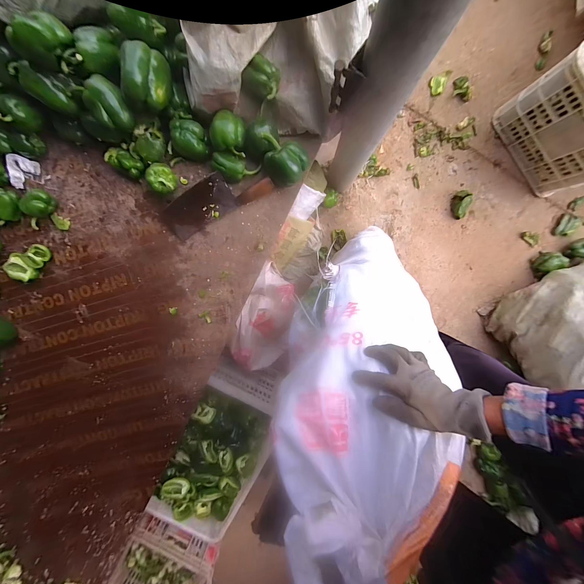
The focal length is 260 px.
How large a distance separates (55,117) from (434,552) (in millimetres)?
1520

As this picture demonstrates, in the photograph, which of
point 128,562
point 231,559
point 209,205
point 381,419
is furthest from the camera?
point 231,559

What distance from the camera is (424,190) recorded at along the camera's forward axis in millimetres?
924

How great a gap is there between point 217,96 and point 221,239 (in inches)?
11.20

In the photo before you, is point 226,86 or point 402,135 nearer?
point 226,86

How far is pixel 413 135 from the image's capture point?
2.924 feet

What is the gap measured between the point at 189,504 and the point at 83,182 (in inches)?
39.58

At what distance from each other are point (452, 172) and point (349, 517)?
1043mm

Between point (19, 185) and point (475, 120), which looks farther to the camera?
point (475, 120)

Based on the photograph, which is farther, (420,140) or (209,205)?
(420,140)

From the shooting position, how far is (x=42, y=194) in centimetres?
59.4

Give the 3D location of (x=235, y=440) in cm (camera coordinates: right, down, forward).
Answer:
(-18.3, 48.2, 83.4)

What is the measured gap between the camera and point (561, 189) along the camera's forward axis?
0.850 m

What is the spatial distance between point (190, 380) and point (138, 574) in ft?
3.927

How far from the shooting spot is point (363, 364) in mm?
427

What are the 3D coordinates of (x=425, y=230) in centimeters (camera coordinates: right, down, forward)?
(49.7, -22.7, 95.4)

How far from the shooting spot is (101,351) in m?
0.707

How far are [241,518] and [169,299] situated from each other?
1393 millimetres

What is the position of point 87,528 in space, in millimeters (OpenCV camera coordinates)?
(-619, 716, 776)

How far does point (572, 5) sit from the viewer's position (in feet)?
2.537

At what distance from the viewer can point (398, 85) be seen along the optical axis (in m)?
0.339

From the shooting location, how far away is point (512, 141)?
0.849 metres

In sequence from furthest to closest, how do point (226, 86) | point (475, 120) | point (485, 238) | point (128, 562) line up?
point (128, 562), point (485, 238), point (475, 120), point (226, 86)
